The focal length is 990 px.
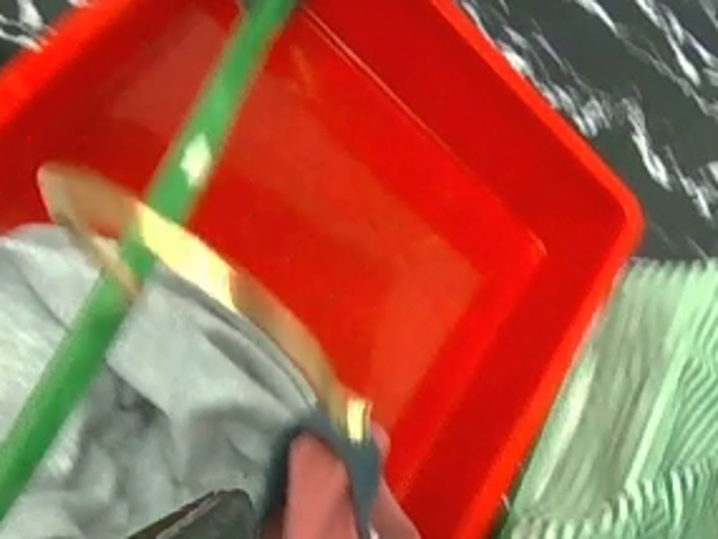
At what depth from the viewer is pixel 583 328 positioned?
0.553m

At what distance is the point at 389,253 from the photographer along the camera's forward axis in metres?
0.595

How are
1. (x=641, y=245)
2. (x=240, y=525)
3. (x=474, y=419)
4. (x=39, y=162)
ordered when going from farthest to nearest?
(x=641, y=245) > (x=474, y=419) > (x=39, y=162) > (x=240, y=525)

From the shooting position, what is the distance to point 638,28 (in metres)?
0.769

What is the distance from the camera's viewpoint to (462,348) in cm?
60.0

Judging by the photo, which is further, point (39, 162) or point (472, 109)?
point (472, 109)

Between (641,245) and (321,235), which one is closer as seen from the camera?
(321,235)

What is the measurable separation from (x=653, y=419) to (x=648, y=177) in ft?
0.705

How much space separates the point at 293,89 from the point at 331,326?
0.138 m

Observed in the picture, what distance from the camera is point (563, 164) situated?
23.50 inches

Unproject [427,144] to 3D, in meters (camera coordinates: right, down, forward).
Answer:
(0.044, -0.077, 0.630)

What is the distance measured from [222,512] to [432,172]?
1.636 feet

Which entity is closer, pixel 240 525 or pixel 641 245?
pixel 240 525

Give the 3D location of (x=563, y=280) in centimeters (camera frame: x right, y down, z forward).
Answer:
(12.5, 0.6, 59.8)

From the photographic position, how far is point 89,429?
0.440m

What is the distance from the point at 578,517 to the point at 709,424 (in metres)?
0.131

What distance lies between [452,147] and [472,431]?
188mm

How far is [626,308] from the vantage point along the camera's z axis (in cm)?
64.9

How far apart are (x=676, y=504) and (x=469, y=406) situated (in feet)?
0.489

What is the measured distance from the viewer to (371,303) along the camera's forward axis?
0.579 meters

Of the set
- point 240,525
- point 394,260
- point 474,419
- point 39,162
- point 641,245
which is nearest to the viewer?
point 240,525

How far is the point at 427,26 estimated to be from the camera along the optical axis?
22.63 inches

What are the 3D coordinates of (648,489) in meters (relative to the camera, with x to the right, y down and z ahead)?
(0.175, 0.133, 0.572)
